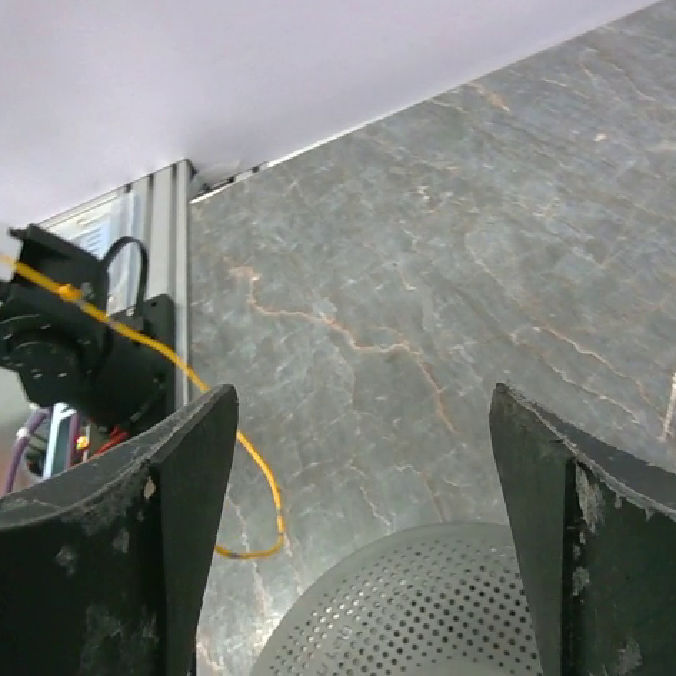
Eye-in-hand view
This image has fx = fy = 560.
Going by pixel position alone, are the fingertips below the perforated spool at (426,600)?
no
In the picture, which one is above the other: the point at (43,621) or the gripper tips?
the gripper tips
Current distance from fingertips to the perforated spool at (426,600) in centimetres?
13.3
